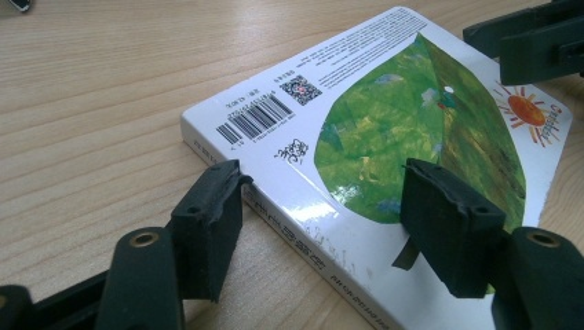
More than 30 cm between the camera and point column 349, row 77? No.
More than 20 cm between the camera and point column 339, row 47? No.
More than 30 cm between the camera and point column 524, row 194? No.
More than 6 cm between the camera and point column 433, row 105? Yes.
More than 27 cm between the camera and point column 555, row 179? No.
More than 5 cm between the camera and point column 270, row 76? Yes.
